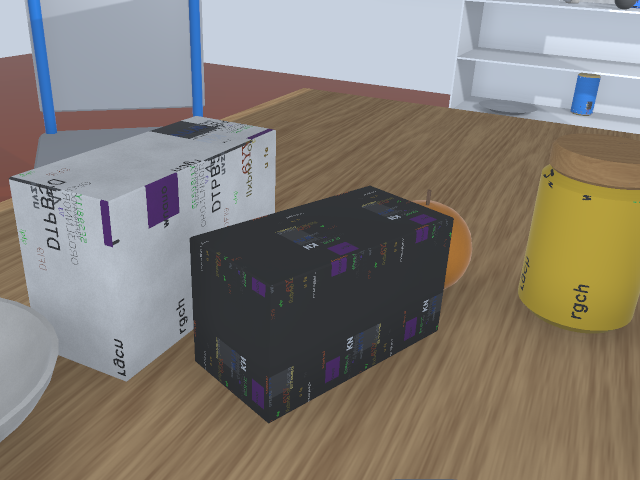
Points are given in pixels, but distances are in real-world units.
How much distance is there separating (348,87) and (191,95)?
10.214 ft

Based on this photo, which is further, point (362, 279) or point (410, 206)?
point (410, 206)

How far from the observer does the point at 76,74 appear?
1.606 m

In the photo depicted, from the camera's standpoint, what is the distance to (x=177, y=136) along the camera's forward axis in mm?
386

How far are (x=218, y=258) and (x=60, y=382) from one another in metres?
0.110

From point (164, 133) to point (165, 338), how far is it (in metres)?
0.127

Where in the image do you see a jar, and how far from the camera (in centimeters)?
(585, 235), 36.1 centimeters

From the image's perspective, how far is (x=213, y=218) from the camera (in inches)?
14.44

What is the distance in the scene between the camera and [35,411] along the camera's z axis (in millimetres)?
304

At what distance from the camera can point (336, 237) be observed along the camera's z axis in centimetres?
32.1

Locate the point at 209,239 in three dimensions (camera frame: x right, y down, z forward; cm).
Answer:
(-5.4, 0.0, 31.2)

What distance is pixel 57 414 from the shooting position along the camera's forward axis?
0.303 m

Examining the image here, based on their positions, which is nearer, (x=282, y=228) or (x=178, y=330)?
(x=282, y=228)

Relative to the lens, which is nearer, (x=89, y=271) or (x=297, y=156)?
(x=89, y=271)

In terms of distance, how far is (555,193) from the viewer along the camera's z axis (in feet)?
1.211

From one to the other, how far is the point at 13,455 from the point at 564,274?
30.6 cm

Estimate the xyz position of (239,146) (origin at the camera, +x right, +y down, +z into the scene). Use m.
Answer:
(-0.048, -0.055, 0.375)

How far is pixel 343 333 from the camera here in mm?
319
